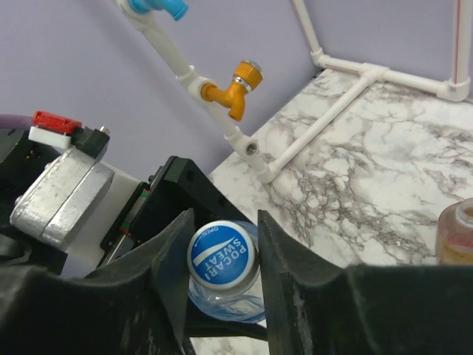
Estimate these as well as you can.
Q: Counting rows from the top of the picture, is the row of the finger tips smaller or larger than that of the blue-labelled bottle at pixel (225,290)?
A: smaller
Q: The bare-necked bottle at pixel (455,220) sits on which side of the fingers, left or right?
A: right
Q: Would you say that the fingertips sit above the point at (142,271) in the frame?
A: yes
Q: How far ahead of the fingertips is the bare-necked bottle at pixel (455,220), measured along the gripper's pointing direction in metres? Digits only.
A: 0.083
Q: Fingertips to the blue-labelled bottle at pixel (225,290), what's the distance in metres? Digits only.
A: 0.041
